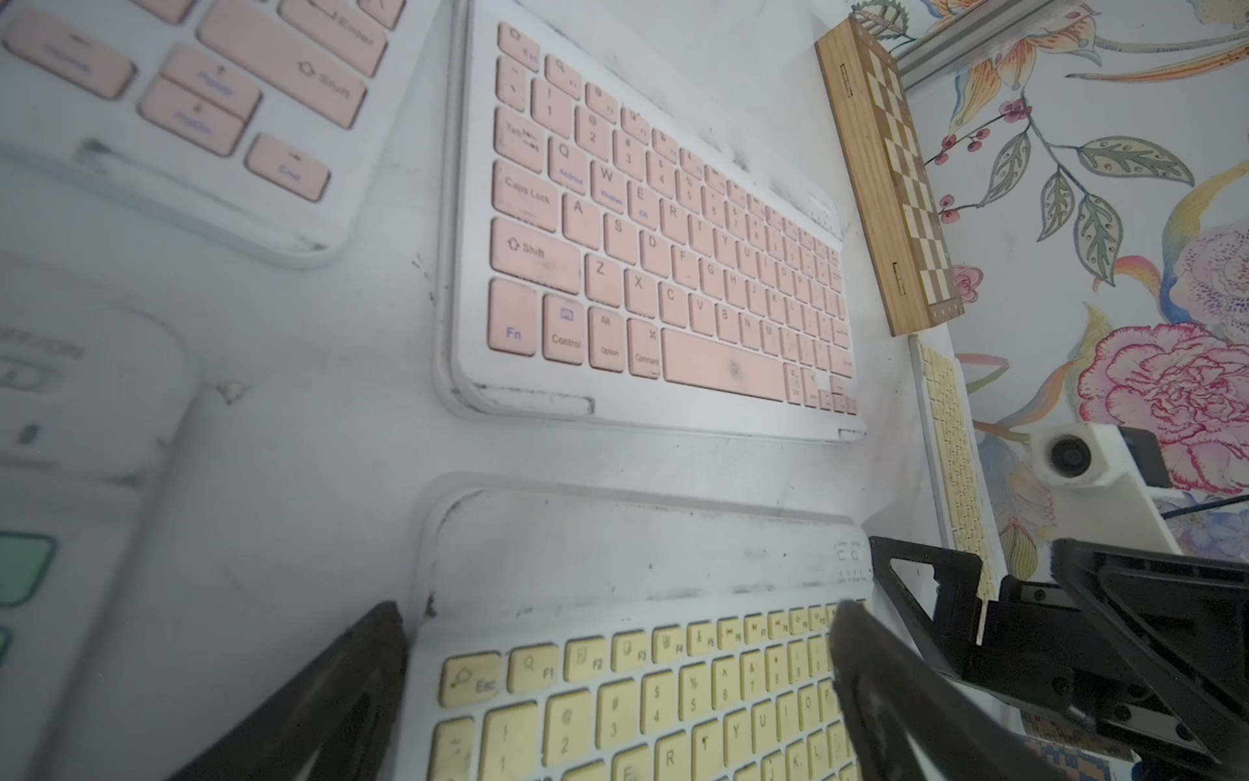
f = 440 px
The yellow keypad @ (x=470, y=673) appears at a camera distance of 10 cm.
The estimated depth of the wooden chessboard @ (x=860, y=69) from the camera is 34 cm.
